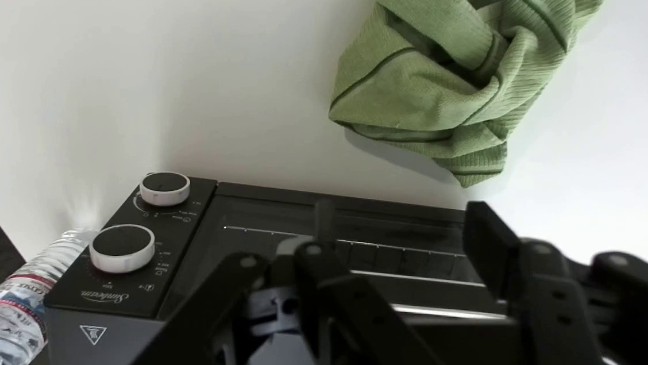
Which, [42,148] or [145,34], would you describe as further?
[42,148]

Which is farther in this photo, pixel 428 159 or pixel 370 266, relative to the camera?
pixel 428 159

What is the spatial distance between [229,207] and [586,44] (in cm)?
37.2

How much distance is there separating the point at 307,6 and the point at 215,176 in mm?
196

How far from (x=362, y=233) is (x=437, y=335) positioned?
0.296 m

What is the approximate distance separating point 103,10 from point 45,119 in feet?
0.427

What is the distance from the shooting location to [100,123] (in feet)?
1.409

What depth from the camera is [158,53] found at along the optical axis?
1.325 ft

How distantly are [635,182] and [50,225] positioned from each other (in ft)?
2.098

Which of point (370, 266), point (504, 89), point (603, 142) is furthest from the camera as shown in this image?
point (603, 142)

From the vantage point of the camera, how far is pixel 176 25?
0.395 meters

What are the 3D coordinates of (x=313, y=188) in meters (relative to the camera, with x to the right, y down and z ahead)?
(-0.011, 0.006, 0.454)

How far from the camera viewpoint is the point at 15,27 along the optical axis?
0.397 m

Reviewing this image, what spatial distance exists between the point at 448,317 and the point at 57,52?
41.8 centimetres

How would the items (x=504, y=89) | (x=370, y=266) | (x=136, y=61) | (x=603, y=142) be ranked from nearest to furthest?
(x=504, y=89) → (x=370, y=266) → (x=136, y=61) → (x=603, y=142)

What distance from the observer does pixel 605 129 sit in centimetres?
43.0

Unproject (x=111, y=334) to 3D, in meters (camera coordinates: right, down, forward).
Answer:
(-0.138, 0.099, 0.274)

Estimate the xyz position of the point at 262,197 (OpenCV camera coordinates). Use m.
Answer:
(-0.061, 0.015, 0.414)

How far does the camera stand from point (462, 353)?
8.7 cm

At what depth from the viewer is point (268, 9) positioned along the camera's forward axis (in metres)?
0.389

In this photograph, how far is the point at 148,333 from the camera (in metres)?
0.274

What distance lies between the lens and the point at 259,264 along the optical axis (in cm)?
11.6

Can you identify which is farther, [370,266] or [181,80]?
[181,80]
